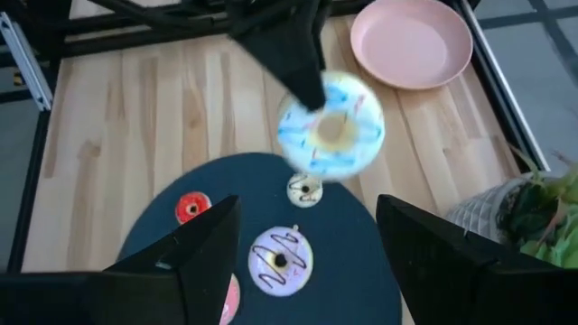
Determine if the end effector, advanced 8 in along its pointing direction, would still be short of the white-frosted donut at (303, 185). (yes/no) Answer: yes
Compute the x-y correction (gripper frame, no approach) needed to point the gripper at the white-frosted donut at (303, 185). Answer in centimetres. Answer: Move 1.2 cm right and 12.2 cm down.
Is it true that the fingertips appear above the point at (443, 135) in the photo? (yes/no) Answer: No.
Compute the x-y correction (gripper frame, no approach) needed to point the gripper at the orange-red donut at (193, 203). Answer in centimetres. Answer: It's 14.1 cm left and 14.4 cm down in the gripper's frame.
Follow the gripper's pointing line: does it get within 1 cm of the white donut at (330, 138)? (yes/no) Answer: no
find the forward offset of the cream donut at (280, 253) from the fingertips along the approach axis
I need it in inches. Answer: About 8.4 in along the axis.
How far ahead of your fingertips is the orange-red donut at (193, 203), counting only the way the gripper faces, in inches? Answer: 10.5 in more.
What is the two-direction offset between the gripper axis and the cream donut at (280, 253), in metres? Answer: To line the gripper up with the cream donut at (280, 253) in its own frame, it should move 0.019 m left and 0.186 m down.
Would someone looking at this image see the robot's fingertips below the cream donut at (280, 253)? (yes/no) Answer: No.
